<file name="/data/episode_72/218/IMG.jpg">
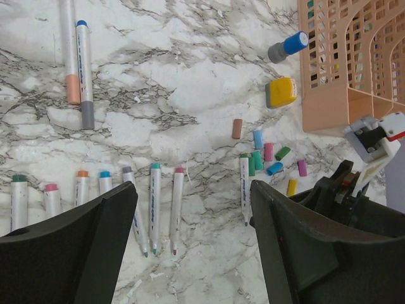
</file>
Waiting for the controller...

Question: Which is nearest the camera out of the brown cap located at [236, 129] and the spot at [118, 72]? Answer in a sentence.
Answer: The spot at [118, 72] is in front.

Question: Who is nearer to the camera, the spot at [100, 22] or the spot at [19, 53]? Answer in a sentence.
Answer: The spot at [19, 53] is in front.

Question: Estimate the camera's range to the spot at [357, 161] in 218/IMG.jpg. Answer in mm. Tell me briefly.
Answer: 571 millimetres from the camera.

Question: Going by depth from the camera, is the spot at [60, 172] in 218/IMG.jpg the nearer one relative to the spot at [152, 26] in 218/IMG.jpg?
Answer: yes

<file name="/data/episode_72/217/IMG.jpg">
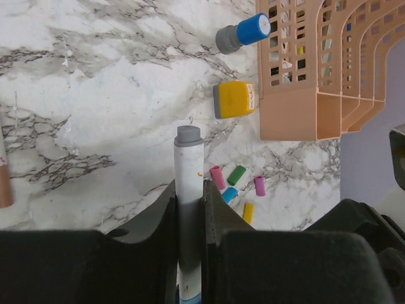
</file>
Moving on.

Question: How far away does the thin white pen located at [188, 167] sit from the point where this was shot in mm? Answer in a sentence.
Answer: The camera is 104 millimetres from the thin white pen located at [188, 167].

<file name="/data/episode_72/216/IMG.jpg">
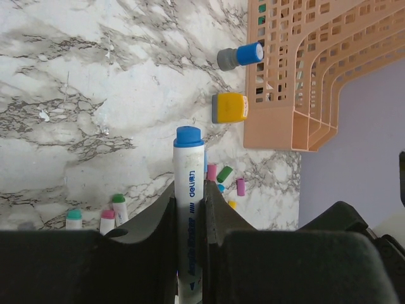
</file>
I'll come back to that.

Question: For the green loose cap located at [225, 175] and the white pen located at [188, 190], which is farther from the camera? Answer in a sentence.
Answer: The green loose cap is deeper.

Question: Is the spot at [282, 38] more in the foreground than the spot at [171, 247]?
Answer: no

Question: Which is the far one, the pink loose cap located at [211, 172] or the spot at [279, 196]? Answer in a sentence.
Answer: The spot at [279, 196] lies farther out.

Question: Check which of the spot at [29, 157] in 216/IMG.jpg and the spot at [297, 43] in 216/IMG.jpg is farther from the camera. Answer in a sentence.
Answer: My answer is the spot at [297, 43] in 216/IMG.jpg.

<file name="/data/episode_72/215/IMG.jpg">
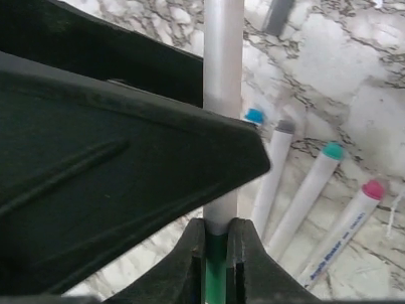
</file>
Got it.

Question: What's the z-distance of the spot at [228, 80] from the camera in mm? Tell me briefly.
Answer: Maybe 132 millimetres.

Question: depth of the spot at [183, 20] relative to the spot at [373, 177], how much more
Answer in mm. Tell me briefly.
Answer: Roughly 105 millimetres.

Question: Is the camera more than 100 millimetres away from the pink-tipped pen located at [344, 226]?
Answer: yes

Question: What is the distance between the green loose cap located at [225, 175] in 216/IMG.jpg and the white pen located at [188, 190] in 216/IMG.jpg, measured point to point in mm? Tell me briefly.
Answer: Approximately 289 millimetres.

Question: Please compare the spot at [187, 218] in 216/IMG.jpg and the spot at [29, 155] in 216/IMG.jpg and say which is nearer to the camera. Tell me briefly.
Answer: The spot at [187, 218] in 216/IMG.jpg.

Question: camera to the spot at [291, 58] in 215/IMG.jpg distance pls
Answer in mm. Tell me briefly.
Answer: Estimated at 258 millimetres.

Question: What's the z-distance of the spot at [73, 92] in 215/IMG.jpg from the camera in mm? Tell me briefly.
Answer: Close to 88 millimetres.

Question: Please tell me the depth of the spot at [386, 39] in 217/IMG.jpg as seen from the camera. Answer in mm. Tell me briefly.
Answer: About 499 millimetres.

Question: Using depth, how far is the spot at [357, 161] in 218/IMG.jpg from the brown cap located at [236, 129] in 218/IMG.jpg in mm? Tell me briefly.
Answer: 362 millimetres or so.

